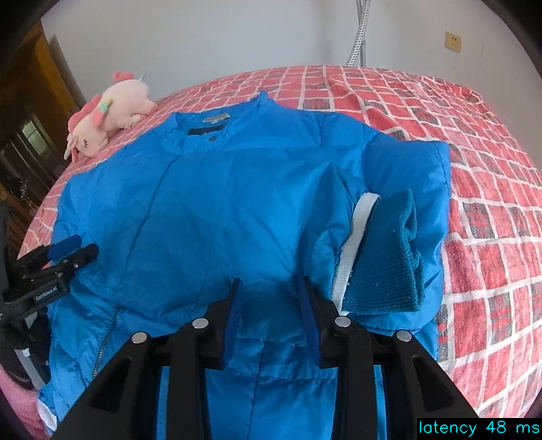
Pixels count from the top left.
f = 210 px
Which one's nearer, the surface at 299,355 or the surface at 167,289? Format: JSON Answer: {"answer": "surface at 299,355"}
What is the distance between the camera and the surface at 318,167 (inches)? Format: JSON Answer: {"answer_in": 5.3}
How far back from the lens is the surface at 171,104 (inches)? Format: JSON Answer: {"answer_in": 17.4}
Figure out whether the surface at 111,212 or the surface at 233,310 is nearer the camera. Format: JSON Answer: {"answer": "surface at 233,310"}
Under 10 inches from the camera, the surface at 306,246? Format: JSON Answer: {"answer": true}
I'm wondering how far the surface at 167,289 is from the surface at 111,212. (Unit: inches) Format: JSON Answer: {"answer_in": 4.5}
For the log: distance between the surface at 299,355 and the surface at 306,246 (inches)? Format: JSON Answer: {"answer_in": 2.3}
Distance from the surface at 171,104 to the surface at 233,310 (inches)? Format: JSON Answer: {"answer_in": 22.8}
